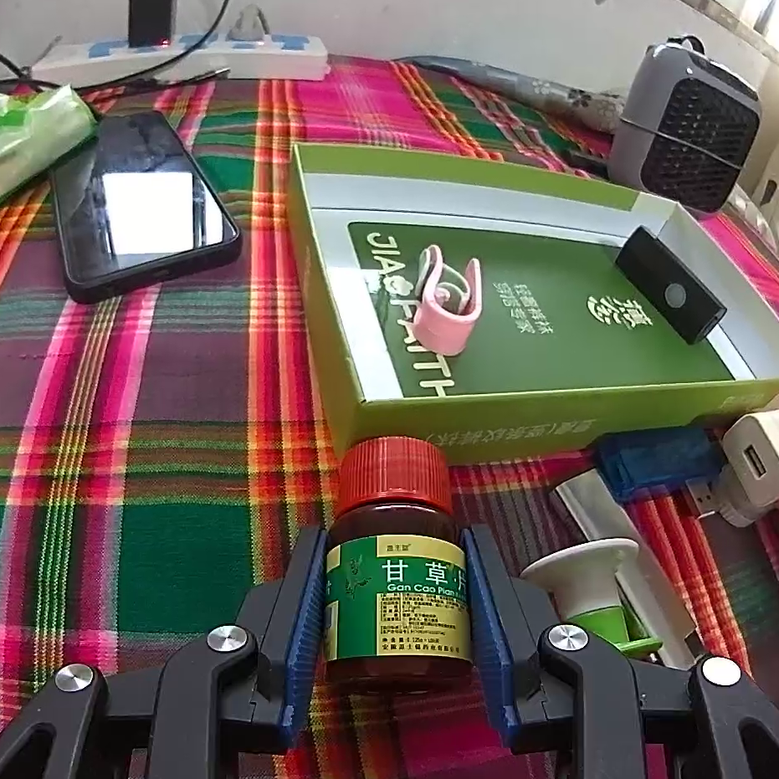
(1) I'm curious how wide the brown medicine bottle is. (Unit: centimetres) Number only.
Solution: 2.8
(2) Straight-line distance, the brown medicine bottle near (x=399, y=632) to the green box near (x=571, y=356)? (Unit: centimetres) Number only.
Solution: 14.7
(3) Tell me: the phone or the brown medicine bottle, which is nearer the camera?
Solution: brown medicine bottle
